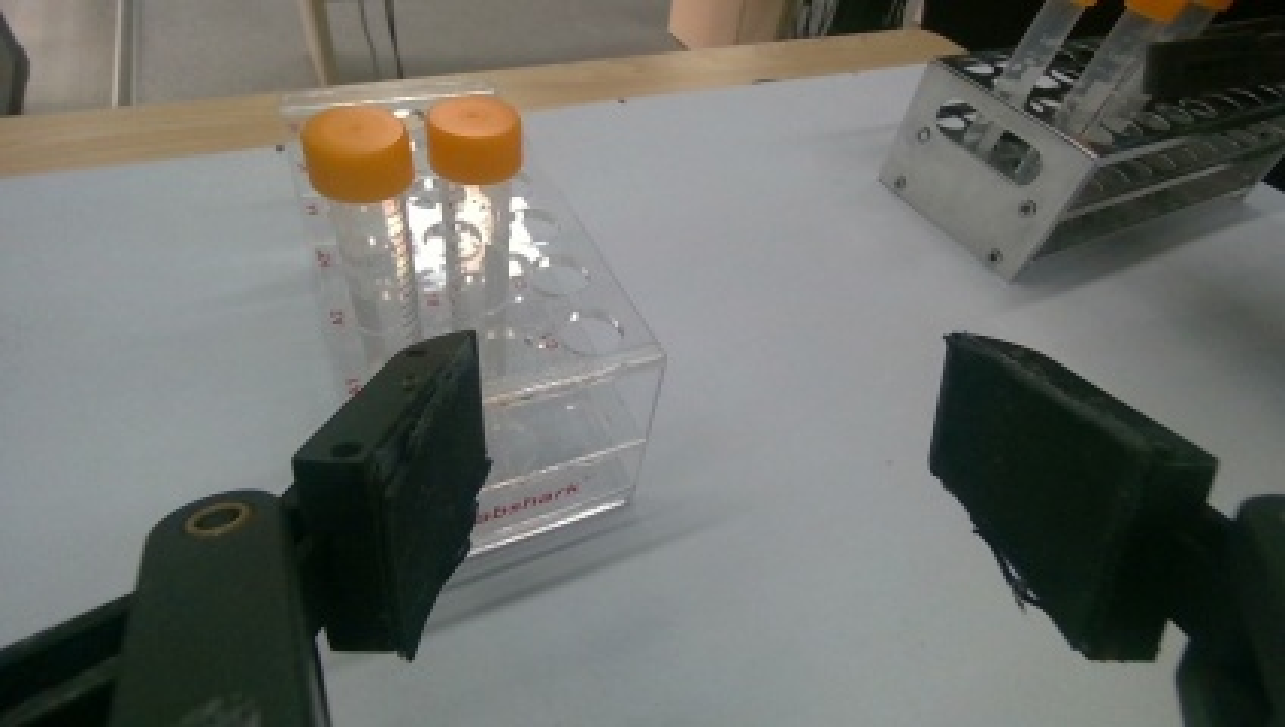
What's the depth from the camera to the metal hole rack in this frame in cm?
That's 31.6 cm.
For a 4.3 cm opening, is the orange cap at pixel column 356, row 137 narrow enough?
yes
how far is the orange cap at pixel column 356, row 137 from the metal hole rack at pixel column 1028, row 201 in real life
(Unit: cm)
That's roughly 30.8 cm.
